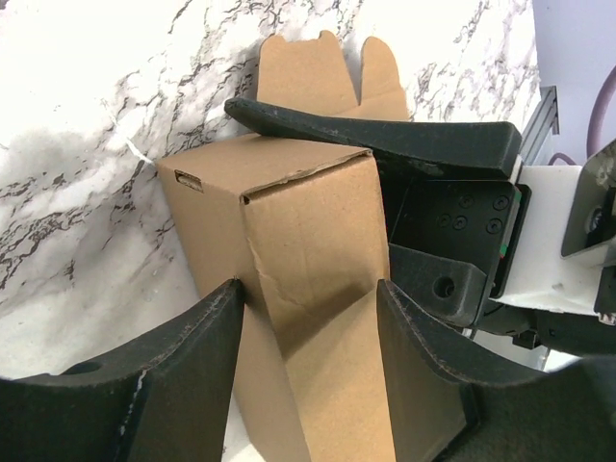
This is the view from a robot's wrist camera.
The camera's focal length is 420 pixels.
Query: Is the spot at x=174, y=290 less than 30 centimeters away from where the picture was taken? (Y/N)
Result: Y
Query: How much distance separates the camera from the spot at x=522, y=264? Round it.
Result: 16 centimeters
Query: What depth does the camera see the spot at x=266, y=163 at? Round it.
Result: 15 centimeters
Query: For the log: distance between the spot at x=135, y=74 and the spot at x=577, y=334? Round it.
Result: 23 centimeters
Query: Check whether the distance from the camera to the spot at x=98, y=240 is below 7.2 centimeters. (Y/N)
Result: N
Query: For this image, is the spot at x=577, y=334 less than 8.1 centimeters away from the camera? (Y/N)
Result: N
Query: please estimate depth for the spot at x=135, y=74
Round it.
Result: 18 centimeters
